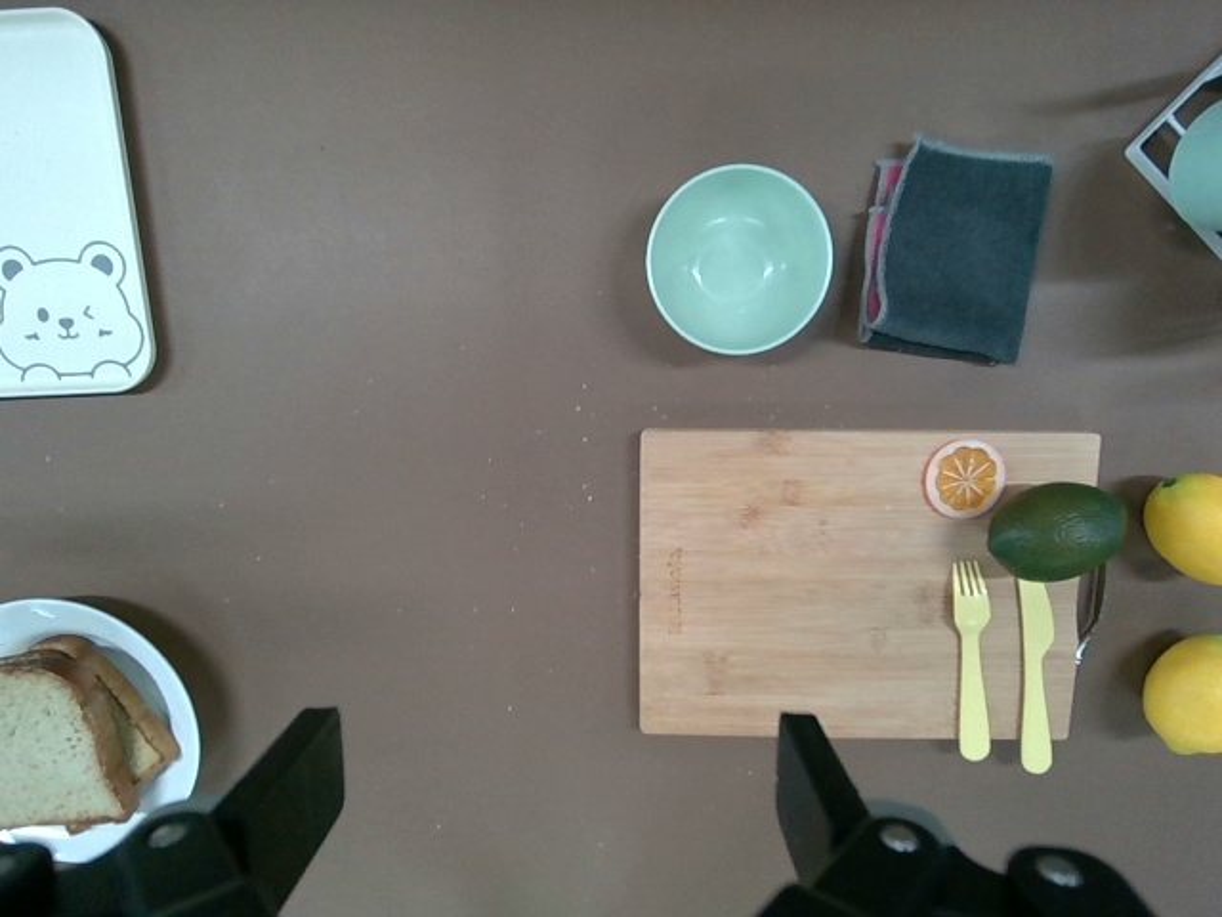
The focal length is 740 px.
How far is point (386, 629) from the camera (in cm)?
58.8
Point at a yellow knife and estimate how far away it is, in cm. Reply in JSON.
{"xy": [1033, 597], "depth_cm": 54.2}
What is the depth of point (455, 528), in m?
0.57
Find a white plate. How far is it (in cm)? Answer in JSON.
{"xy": [31, 619], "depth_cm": 57.2}
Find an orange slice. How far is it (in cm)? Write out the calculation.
Pixel: (965, 472)
Edge pixels: (925, 479), (1005, 479)
Size in the image = 1005 - 925 = 80 px
Real size ~ 5.7 cm
Distance = focal length * real size / size in the image = 740 * 5.7 / 80 = 52.7 cm
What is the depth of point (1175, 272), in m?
0.52
